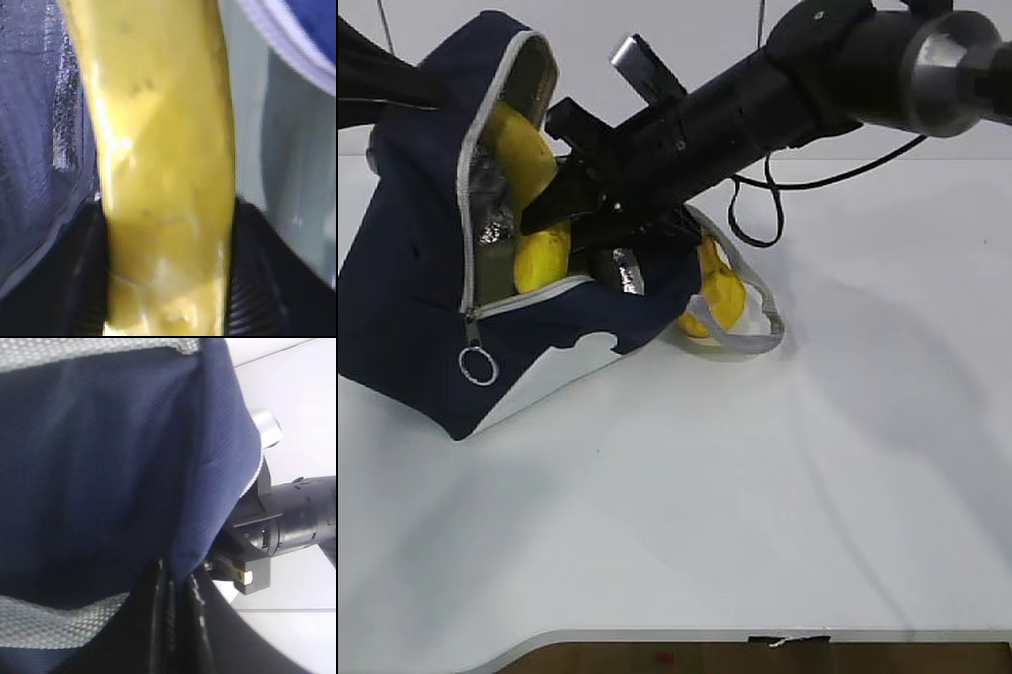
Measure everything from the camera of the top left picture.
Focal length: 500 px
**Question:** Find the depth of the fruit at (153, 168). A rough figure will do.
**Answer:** About 4 in.

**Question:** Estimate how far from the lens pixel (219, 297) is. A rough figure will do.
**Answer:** Approximately 4 in.

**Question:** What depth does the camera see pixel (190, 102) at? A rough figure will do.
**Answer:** 4 in.

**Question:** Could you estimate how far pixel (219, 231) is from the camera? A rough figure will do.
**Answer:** It's 4 in away.

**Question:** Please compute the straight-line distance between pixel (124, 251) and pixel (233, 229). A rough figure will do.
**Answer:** Around 1 in.

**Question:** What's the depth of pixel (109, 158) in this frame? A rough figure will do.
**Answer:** About 4 in from the camera.

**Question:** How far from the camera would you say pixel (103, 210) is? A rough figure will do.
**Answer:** The depth is 4 in.

